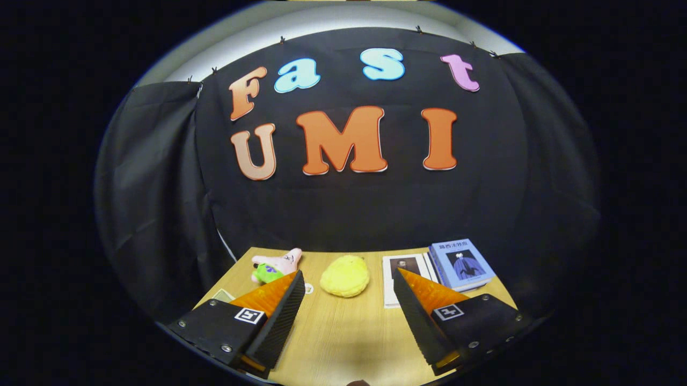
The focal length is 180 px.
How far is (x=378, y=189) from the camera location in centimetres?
67.2

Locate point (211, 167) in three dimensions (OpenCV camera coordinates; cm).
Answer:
(-75.7, -20.7, 74.5)

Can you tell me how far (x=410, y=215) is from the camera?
2.291ft

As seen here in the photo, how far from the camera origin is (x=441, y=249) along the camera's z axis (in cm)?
52.4

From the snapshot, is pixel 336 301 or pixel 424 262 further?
pixel 424 262

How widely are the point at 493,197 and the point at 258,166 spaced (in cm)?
108.5

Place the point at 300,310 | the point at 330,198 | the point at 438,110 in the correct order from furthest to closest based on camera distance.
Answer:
1. the point at 330,198
2. the point at 438,110
3. the point at 300,310

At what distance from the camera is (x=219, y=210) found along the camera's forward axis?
0.834m

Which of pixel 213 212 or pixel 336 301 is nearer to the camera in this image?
pixel 336 301

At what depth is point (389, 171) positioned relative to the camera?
0.635 metres

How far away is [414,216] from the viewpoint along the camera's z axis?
2.289 ft

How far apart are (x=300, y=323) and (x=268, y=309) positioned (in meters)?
0.460

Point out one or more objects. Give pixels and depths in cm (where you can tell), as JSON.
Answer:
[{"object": "pink star plush", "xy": [277, 265], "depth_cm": 52.2}, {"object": "blue book", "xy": [462, 264], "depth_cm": 42.9}, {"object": "wooden table", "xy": [343, 343]}, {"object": "white book", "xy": [392, 291]}]

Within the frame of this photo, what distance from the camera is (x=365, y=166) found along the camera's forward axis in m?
0.640

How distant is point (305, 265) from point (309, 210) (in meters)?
0.270

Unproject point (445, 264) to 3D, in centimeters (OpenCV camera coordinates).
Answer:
(29.7, 22.6, 44.6)

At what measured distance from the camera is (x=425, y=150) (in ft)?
1.906

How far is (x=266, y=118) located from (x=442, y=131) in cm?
70.4
